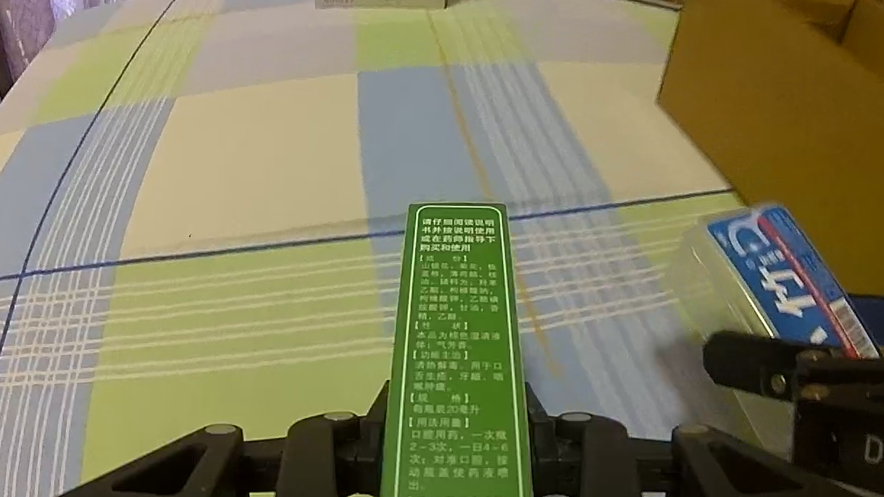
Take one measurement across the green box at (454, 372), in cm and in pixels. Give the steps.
Physical size ≈ 2.9 cm
Edge pixels: (391, 372), (522, 372)
Size in the image = 522 - 391 = 131 px
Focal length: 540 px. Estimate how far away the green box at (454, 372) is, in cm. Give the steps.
Distance = focal length * physical size / size in the image = 540 * 2.9 / 131 = 12.0 cm
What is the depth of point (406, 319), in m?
0.128
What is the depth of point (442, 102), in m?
0.379
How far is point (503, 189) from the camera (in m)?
0.319
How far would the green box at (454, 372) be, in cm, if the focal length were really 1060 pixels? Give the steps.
Distance = focal length * physical size / size in the image = 1060 * 2.9 / 131 = 23.5 cm
